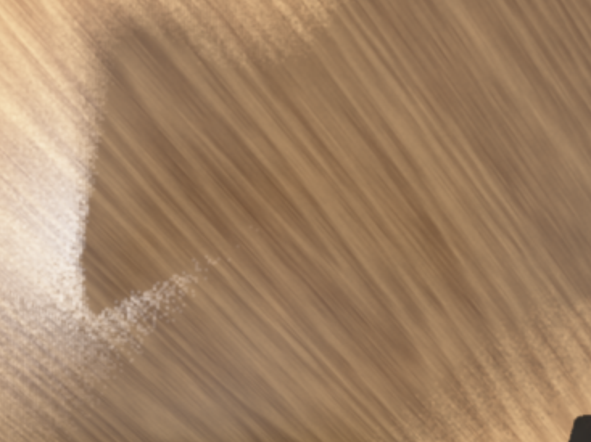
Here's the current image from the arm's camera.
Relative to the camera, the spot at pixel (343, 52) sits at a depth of 4 inches.
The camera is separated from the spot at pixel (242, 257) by 4 inches.
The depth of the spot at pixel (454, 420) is 5 inches.
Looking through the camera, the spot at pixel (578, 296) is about 4 inches away.
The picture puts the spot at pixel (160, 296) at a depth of 4 inches.
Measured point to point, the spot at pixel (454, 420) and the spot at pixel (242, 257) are 2 inches apart.
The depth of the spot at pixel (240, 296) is 4 inches.
